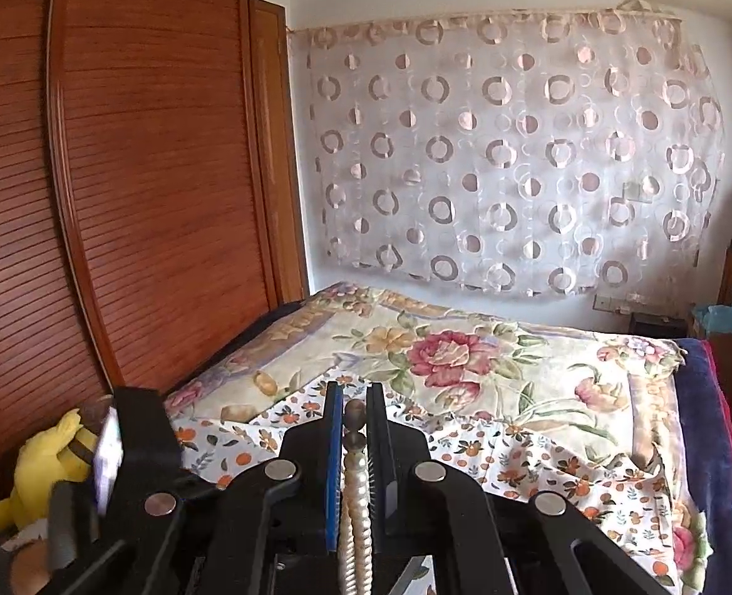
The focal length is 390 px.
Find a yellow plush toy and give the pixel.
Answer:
(37, 473)

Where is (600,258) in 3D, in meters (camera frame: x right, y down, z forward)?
(1.198, -0.197, 1.700)

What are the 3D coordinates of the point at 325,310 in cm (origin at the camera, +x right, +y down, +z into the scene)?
(-14.4, 4.8, 138.3)

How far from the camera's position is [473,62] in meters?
1.624

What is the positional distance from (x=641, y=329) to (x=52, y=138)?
2426 millimetres

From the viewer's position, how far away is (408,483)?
0.078 m

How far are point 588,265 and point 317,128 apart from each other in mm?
1704

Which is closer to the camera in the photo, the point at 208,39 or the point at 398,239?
the point at 208,39

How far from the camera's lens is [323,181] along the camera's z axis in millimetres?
2263

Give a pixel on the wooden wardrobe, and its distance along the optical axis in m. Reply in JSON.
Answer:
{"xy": [44, 191], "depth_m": 0.647}

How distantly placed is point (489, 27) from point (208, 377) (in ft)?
6.430

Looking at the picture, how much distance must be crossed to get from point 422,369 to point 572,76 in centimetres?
154.5

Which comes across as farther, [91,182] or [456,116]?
[456,116]

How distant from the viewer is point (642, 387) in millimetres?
870

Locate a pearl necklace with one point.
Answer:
(357, 542)

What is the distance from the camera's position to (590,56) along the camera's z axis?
1.340 m

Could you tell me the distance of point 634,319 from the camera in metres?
1.644

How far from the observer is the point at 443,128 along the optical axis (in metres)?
1.834

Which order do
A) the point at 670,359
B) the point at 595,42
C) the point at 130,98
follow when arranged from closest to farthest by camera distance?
the point at 130,98, the point at 670,359, the point at 595,42

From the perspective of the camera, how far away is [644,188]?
4.760 feet
